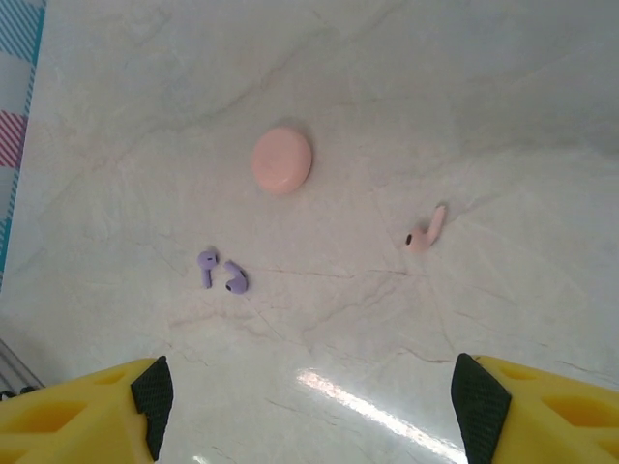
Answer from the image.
If the pink round disc at (281,160) is handed over to where the single pink earbud at (425,235) sits, which way does it travel in the image, right or left?
Right

Moving the pink round disc at (281,160) only sideways to close the gap with the single pink earbud at (425,235), does it go left or right?
Right

